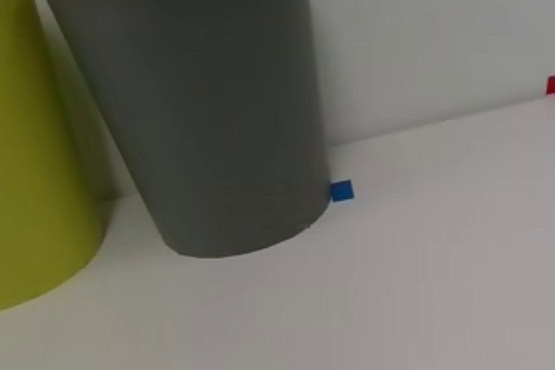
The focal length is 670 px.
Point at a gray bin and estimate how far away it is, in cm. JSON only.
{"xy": [208, 76], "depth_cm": 44.6}
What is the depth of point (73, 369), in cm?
44.9
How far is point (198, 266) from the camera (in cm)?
53.2
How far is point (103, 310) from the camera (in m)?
0.506
